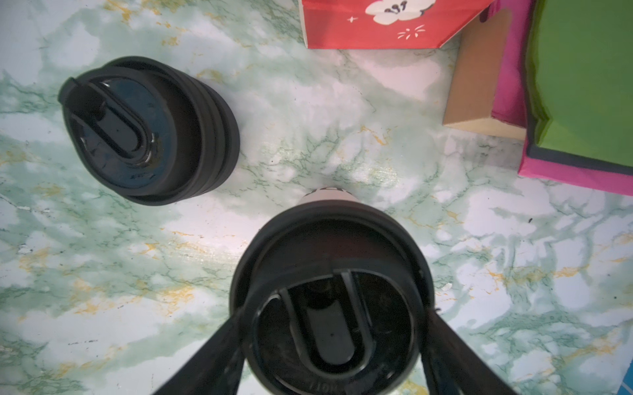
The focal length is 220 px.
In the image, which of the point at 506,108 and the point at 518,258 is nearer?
the point at 506,108

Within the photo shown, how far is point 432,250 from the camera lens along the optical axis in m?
0.214

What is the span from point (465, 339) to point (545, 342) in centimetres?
9.2

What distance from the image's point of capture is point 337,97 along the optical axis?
185mm

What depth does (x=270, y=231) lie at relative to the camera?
0.090 metres

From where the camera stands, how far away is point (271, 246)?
0.091 m

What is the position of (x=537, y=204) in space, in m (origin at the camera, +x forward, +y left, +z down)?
(0.212, -0.194, 0.012)

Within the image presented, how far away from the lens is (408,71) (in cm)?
18.4

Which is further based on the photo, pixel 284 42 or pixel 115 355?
pixel 115 355

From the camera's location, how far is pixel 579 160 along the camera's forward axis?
5.37 inches

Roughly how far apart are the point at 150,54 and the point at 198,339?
0.789 feet

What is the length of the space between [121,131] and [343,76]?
0.504 ft

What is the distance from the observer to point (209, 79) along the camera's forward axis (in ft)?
0.580

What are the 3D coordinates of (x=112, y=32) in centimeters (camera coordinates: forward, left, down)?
(16.8, 16.9, -11.3)

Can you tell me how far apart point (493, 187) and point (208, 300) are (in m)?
0.285

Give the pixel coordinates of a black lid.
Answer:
(329, 290)

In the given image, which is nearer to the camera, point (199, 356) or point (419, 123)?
point (199, 356)

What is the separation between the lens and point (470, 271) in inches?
8.67
